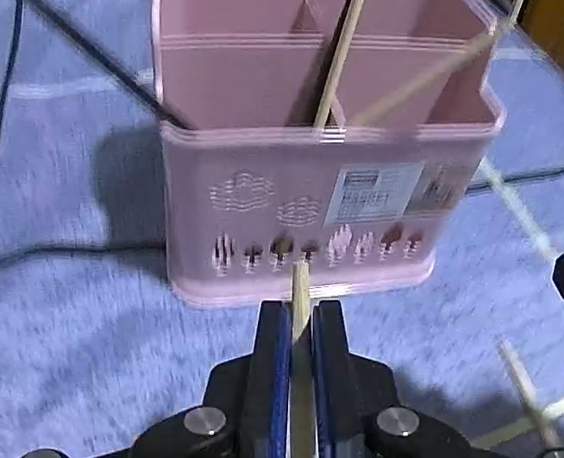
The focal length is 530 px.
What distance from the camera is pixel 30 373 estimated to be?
0.23 meters

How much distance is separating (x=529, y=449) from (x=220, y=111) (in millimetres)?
220

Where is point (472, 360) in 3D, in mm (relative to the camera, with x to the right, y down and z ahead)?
(98, 70, 259)

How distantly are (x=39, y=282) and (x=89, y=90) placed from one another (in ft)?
0.54

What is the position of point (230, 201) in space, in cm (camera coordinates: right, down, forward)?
(-2.1, -1.1, 21.7)

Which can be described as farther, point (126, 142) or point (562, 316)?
point (126, 142)

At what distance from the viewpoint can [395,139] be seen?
0.663ft

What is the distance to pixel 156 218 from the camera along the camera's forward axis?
29.7cm

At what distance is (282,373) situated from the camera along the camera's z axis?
0.10 meters

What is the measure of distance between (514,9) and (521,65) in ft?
3.29

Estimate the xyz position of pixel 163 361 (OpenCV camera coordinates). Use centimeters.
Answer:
(-5.6, 6.3, 24.2)

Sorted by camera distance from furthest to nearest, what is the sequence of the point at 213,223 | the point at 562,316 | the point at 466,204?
the point at 466,204, the point at 562,316, the point at 213,223

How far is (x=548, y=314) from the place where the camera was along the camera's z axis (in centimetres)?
27.9

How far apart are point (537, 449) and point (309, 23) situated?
24.3 centimetres

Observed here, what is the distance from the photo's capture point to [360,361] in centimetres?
9.9

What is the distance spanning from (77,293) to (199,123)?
0.357ft

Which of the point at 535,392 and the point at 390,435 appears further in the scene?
the point at 535,392

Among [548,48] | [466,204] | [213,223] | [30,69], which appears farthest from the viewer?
[548,48]

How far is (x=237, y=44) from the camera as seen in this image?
8.18 inches

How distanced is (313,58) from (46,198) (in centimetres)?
18.0

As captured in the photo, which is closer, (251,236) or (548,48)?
(251,236)

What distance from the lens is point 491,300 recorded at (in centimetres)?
28.3

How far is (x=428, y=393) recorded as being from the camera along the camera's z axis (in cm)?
24.6
